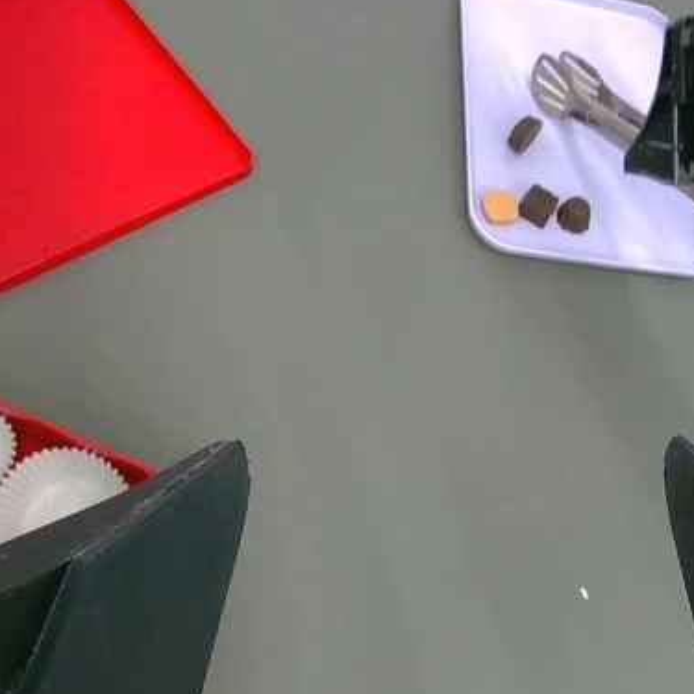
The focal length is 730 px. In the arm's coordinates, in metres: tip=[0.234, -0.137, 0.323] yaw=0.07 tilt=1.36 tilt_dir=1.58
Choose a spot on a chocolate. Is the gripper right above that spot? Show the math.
Chocolate: pixel (537, 206)
Where the gripper would land: (316, 634)
Gap right in the image: about 0.140 m
Gap up in the image: about 0.320 m
Image right, in the arm's axes = (cos(yaw), sin(yaw)) = (cos(0.07), sin(0.07)) = (0.998, 0.070)
Image up, in the arm's axes = (-sin(yaw), cos(yaw)) = (-0.070, 0.998)
Move = gap right * image right + gap up * image up = 0.140 * (0.998, 0.070) + 0.320 * (-0.070, 0.998) = (0.117, 0.329) m
Target = tip + move = (0.234, -0.137) + (0.117, 0.329) = (0.351, 0.192) m
Length of the move = sqrt(0.117^2 + 0.329^2) = 0.349 m
Lined up (within 0.02 m)? 0.349 >= 0.02, so no
